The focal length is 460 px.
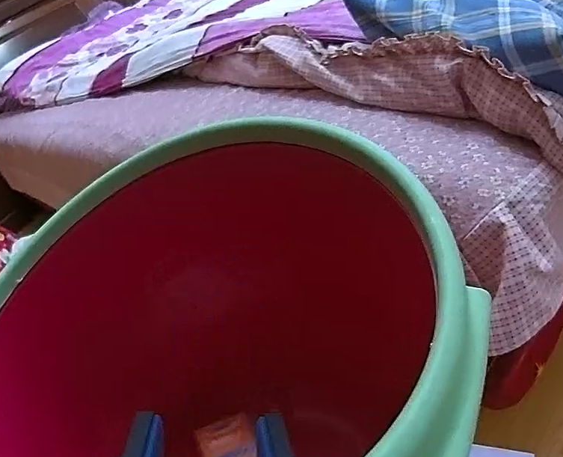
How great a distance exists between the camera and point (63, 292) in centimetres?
25.9

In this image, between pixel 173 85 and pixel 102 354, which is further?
pixel 173 85

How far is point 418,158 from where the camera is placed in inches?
17.61

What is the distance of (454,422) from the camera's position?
12.7 centimetres

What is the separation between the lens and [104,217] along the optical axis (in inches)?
10.72

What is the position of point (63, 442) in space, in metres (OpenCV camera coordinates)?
(-0.118, 0.115, 0.213)

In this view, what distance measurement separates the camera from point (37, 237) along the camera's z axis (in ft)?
0.83

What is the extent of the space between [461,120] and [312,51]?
0.24 meters

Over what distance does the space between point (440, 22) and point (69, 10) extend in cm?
203.7

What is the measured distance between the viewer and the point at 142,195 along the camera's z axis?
27.7 centimetres

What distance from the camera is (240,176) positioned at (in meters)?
0.27

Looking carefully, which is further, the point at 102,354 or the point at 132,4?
the point at 132,4

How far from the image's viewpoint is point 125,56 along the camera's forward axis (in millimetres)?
1146

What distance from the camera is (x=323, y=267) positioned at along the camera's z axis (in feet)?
0.84

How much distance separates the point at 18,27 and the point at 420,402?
2276 mm

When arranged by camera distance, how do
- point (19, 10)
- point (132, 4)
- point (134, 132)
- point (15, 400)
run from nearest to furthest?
point (15, 400), point (134, 132), point (19, 10), point (132, 4)

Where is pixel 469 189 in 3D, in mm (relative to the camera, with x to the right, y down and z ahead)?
(172, -40, 399)

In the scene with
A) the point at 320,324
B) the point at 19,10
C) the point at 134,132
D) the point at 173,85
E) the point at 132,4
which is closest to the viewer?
the point at 320,324

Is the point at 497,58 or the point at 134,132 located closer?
the point at 497,58

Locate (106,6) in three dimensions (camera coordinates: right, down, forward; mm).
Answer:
(-805, -1136, 1990)

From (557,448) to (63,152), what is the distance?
1.15 meters

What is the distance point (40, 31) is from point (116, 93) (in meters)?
1.15

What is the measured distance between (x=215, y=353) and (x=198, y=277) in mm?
51
